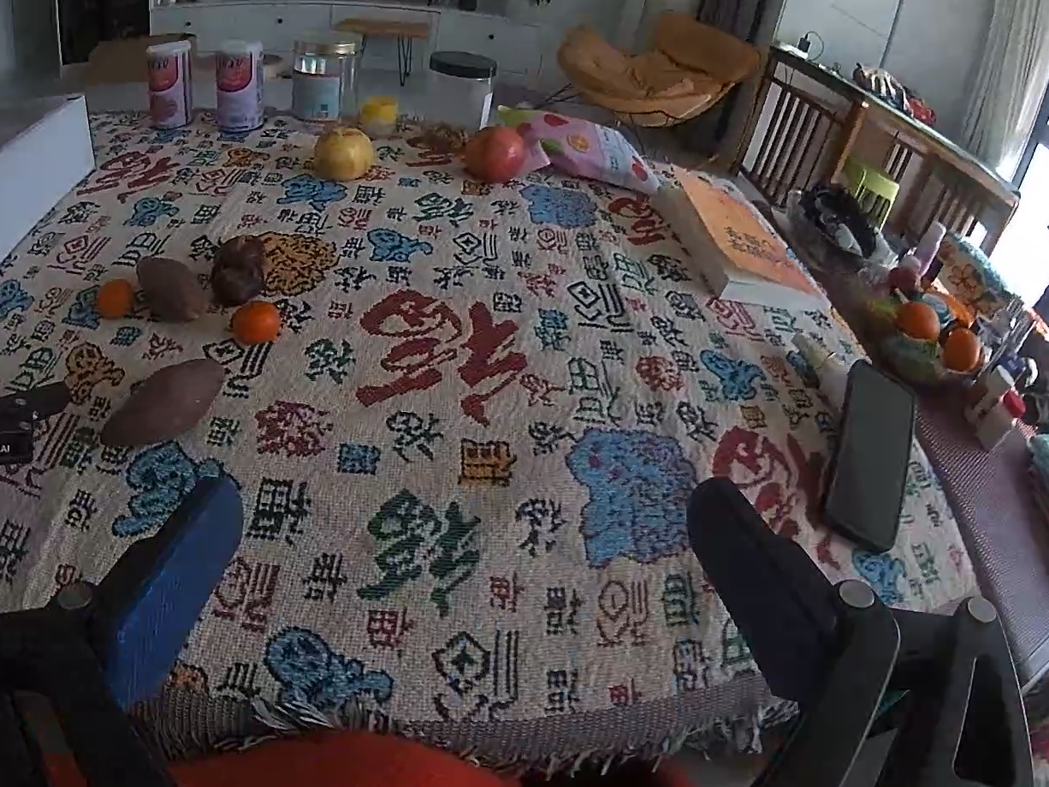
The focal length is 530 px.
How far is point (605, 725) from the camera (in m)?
0.193
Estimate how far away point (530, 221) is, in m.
0.529
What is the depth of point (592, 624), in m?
0.234
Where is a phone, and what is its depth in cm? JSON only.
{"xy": [865, 491], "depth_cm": 29.1}
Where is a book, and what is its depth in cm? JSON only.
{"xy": [737, 252], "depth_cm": 48.6}
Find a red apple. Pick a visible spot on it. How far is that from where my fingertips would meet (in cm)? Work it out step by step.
Where the fingertips would meet: at (466, 473), depth ≈ 12.9 cm
Red apple: at (494, 155), depth ≈ 55.3 cm
Forward = object depth - fingertip depth = 55.3 - 12.9 = 42.4 cm
Right of the fingertips ≈ 3.5 cm
Down from the fingertips ≈ -22.4 cm
Total distance = √(forward² + right² + down²) = √(42.4² + 3.5² + (-22.4)²) = 48.1 cm
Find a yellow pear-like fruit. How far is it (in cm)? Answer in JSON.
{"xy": [342, 155], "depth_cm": 51.5}
